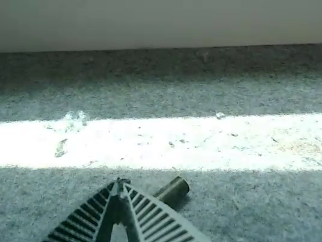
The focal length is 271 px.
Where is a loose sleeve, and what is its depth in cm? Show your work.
Pixel: (174, 189)
Opposite edges: (166, 185), (181, 200)
Size in the image = sqrt((181 - 166)**2 + (200 - 185)**2) = 21 px
Physical size ~ 2.0 cm
Distance = focal length * physical size / size in the image = 271 * 2.0 / 21 = 25.8 cm
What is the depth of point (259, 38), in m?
0.441
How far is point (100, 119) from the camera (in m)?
0.325
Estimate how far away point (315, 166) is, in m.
0.271
